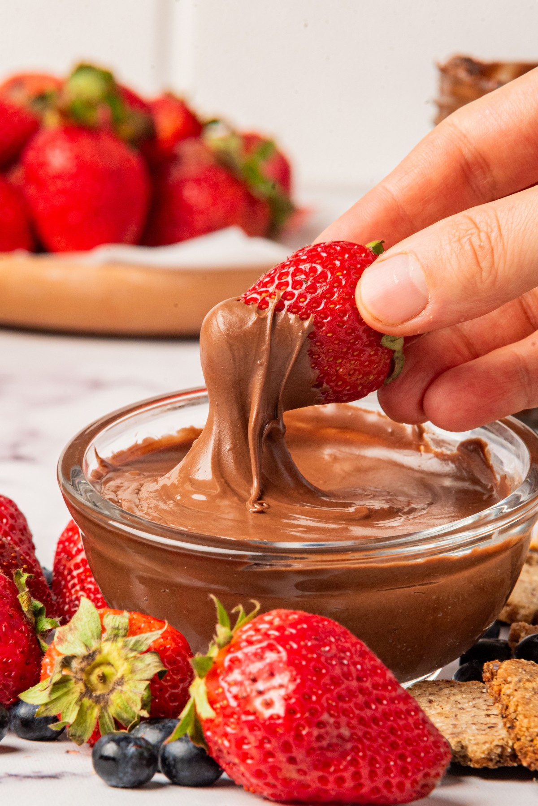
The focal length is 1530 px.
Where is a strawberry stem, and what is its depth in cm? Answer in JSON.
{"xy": [201, 672], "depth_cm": 29.7}
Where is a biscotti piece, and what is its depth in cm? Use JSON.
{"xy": [467, 721], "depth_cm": 32.8}
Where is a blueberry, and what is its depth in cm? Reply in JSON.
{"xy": [124, 760], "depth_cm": 30.9}
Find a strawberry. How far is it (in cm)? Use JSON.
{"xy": [111, 672], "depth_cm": 31.6}
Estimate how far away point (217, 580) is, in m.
0.330
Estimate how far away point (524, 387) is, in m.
0.425
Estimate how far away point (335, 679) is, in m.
0.295
